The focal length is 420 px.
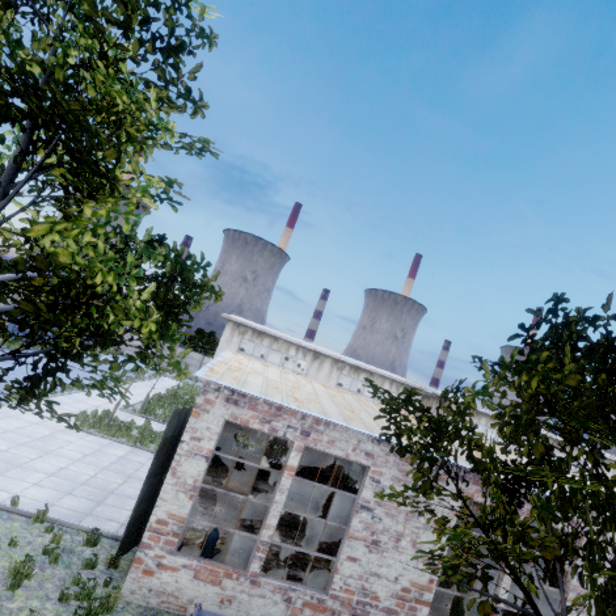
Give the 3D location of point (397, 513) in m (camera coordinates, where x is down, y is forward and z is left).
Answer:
(5.09, 9.87, -2.23)

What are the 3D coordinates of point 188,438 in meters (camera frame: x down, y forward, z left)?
(3.00, 9.59, 2.67)

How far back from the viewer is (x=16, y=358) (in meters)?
6.18

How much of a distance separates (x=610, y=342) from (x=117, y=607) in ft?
32.9

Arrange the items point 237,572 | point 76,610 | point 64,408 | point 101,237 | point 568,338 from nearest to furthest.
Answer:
point 568,338 → point 101,237 → point 76,610 → point 237,572 → point 64,408

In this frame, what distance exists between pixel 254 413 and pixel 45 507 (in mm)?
6291

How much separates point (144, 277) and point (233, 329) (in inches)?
954

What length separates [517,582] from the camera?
18.1 ft

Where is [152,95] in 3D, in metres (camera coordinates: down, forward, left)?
(-2.49, 5.33, 1.80)

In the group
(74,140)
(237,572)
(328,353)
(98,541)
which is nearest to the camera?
(74,140)

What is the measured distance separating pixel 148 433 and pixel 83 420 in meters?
3.26

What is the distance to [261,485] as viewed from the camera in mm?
20307

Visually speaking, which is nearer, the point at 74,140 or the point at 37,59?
the point at 74,140

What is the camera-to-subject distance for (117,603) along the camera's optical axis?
27.8ft

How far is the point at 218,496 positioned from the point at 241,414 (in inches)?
357

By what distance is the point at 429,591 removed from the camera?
9.70m

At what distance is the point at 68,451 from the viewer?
55.6ft

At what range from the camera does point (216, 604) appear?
9191 mm

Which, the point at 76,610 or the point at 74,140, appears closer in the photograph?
the point at 74,140

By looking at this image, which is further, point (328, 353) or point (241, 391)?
point (328, 353)

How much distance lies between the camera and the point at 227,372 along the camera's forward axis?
11203 mm

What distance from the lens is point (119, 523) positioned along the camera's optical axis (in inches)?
487

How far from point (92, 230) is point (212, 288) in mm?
2098
